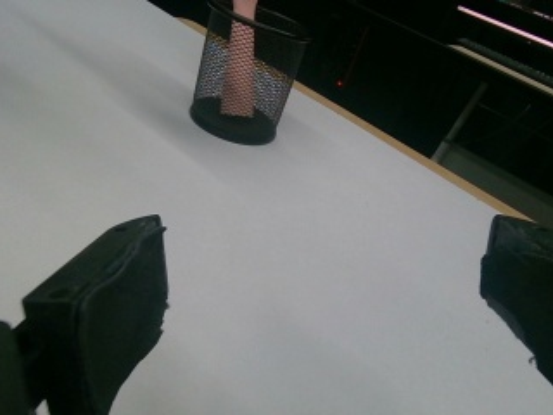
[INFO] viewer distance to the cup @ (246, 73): 29.9 cm
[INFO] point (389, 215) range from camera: 31.5 cm
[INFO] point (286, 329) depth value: 18.8 cm
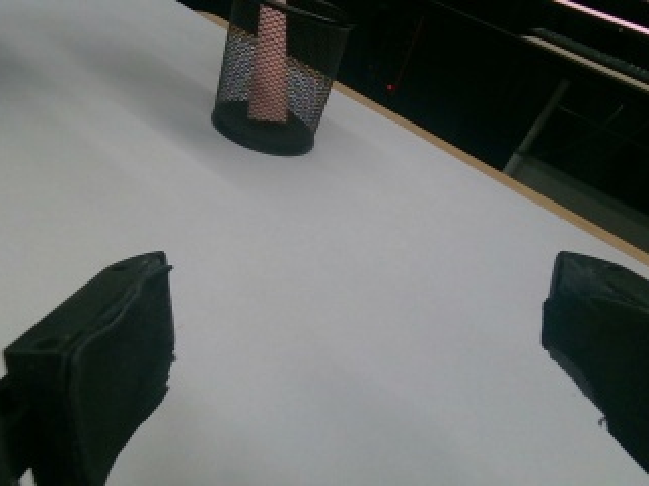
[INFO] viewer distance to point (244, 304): 19.8 cm
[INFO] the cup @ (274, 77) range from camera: 29.4 cm
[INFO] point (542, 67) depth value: 100.7 cm
